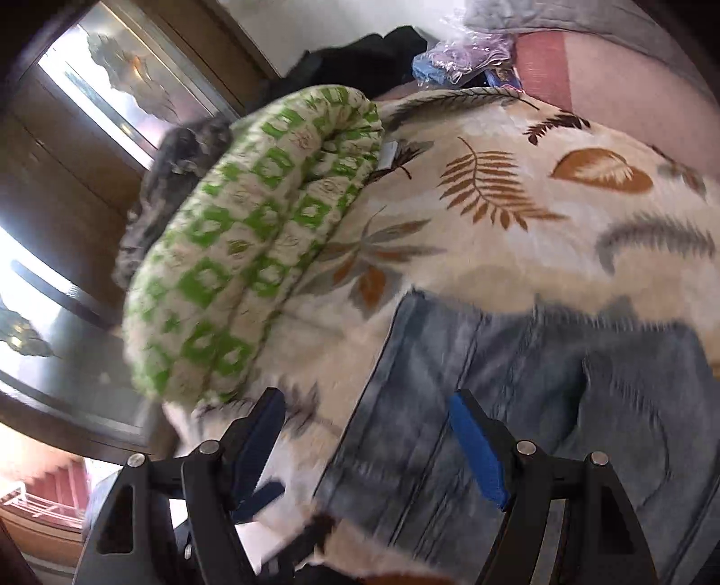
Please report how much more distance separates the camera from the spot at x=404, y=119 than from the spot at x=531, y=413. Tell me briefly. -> The spot at x=404, y=119 is farther from the camera than the spot at x=531, y=413 by 0.229 m.
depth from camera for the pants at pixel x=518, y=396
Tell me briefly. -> The pants at pixel x=518, y=396 sits 0.154 m from the camera.
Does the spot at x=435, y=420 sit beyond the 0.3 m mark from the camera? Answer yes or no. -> no
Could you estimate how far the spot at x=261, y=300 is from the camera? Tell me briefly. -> The spot at x=261, y=300 lies at roughly 0.287 m from the camera.
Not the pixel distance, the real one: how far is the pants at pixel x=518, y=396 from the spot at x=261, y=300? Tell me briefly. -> The 3D distance between the pants at pixel x=518, y=396 and the spot at x=261, y=300 comes to 0.259 m.
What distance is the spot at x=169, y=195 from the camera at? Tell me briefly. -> Along the camera's viewing axis, the spot at x=169, y=195 is 0.256 m out.
